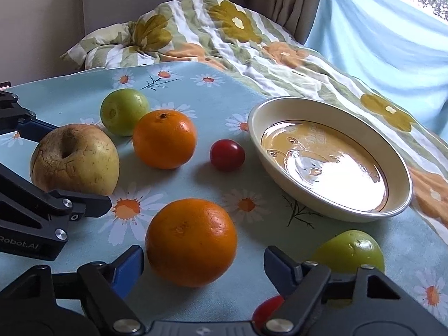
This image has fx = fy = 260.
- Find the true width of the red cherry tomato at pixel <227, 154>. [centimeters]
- About 3.3 cm.
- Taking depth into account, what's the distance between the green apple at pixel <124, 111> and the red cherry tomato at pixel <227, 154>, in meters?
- My estimate is 0.113 m.
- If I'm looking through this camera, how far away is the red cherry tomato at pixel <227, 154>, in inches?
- Around 9.4 in.
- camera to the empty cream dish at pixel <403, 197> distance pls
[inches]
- Depth: 8.1 in.
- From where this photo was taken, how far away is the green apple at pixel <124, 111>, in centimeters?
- The depth is 24.9 cm.
